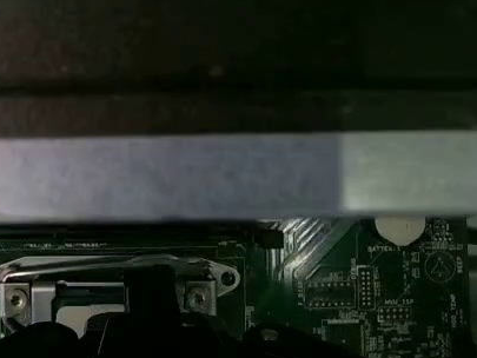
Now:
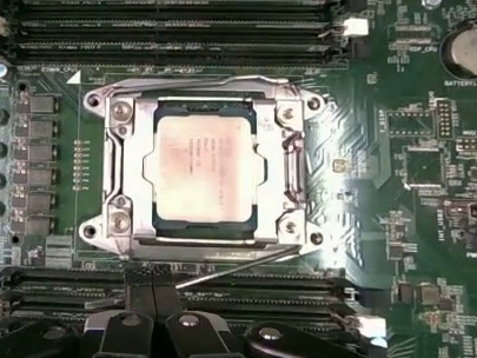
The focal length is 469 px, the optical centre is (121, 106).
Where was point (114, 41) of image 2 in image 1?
hidden
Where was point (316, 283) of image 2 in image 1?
out of view
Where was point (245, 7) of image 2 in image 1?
hidden
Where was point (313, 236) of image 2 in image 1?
out of view
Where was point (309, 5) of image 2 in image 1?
hidden
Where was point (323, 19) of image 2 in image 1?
hidden
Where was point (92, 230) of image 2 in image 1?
out of view
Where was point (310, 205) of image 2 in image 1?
out of view
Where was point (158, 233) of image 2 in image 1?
out of view
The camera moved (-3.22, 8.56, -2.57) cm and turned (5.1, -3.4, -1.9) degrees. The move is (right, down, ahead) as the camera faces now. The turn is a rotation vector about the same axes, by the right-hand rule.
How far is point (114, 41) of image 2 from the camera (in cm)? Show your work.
Same point in image 1: hidden, so can't triangulate
Depth by eye ≈ 20.7 cm
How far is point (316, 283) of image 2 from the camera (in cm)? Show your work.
Same point in image 1: out of view, so can't triangulate
Depth by eye ≈ 18.8 cm
